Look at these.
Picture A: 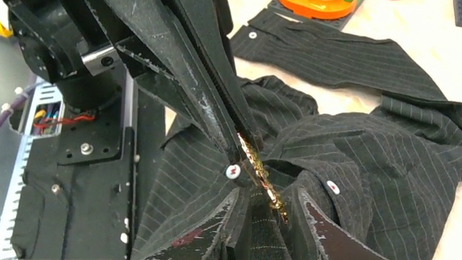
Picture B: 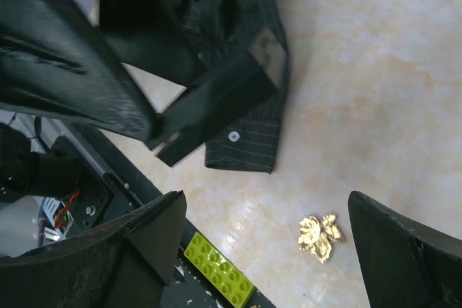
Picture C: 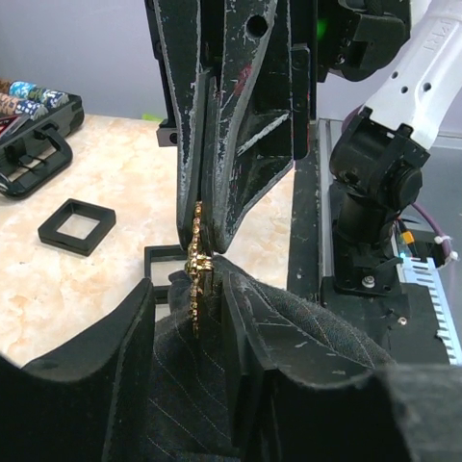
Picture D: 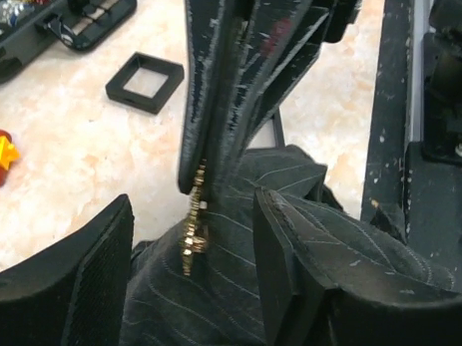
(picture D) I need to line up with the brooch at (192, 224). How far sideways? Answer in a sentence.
Compared with the fingertips, the brooch at (192, 224) sits off to the side by 0.2 cm to the left.
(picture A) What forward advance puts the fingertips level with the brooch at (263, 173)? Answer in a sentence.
Depth-wise, along the approach, the brooch at (263, 173) lies in front of the fingers by 1.1 cm.
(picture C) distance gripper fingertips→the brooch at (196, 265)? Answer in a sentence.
The gap between the jaw tips and the brooch at (196, 265) is about 2.2 cm.
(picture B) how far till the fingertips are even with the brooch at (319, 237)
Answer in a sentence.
Looking down the gripper's axis, the fingertips are behind the brooch at (319, 237) by 3.1 cm.
